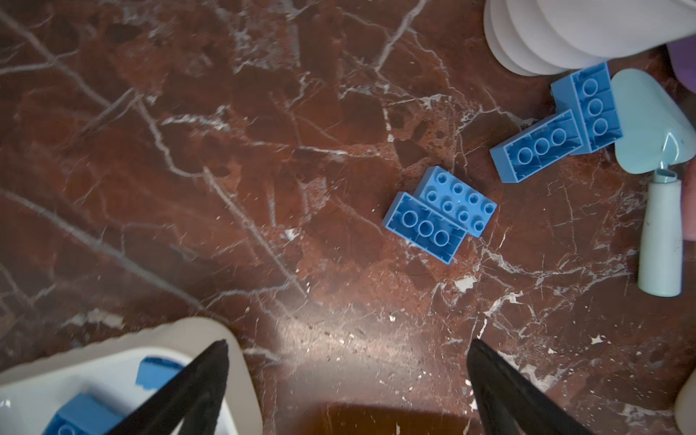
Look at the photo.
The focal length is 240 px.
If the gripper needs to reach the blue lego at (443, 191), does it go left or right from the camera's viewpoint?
right
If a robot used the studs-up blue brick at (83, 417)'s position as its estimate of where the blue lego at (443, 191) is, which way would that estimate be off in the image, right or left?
left
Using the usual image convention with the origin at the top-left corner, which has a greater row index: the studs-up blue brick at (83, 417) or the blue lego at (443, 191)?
the studs-up blue brick
